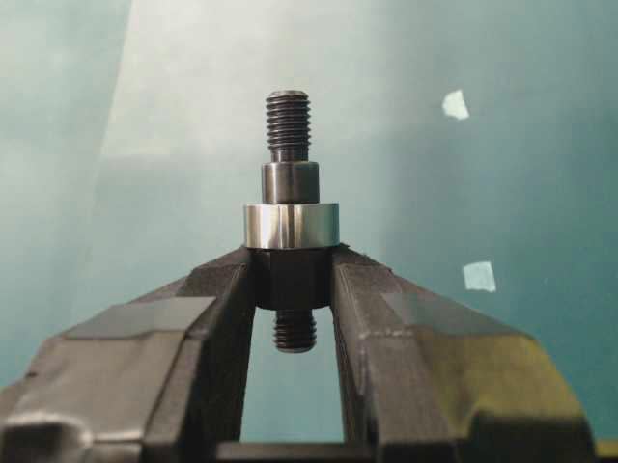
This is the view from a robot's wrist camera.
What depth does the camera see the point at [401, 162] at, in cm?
Around 28.6 cm.
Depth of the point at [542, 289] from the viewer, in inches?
Somewhere near 9.7 in.
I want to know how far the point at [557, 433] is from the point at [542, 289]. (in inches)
approx 7.7 in
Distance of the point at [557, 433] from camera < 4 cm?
No.
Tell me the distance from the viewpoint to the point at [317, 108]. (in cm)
About 31.1 cm.
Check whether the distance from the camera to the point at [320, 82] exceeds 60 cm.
No.
